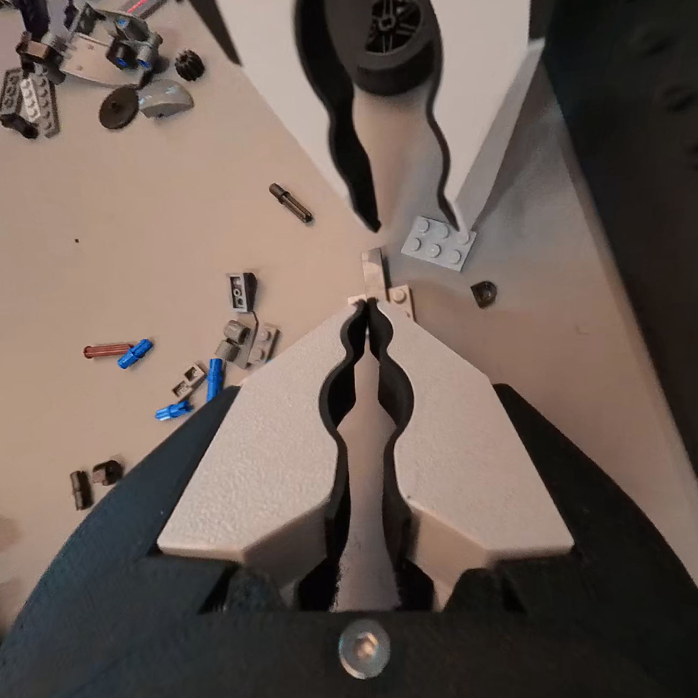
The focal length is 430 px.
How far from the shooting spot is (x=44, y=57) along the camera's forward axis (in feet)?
0.778

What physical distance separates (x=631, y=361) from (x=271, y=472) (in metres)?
0.120

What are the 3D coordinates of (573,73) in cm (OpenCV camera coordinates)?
(8.0, -9.7, 14.8)

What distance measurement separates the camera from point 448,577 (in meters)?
0.069

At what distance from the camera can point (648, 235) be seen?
128mm

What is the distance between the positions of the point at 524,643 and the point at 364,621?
0.061ft

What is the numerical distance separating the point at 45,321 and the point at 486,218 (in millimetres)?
212

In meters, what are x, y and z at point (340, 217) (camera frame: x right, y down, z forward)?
(-0.003, -0.055, 0.179)

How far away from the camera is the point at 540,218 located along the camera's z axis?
0.152 meters

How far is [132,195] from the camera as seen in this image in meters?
0.219

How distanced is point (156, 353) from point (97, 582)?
0.145 metres

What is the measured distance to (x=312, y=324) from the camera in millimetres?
173

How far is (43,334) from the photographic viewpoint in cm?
21.8

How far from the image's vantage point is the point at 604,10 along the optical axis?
0.142 metres

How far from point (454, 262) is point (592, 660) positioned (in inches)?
5.07

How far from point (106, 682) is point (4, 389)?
0.727 feet

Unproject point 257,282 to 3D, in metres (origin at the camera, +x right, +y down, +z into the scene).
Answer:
(-0.038, -0.028, 0.186)

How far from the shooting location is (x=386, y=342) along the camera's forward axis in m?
0.114
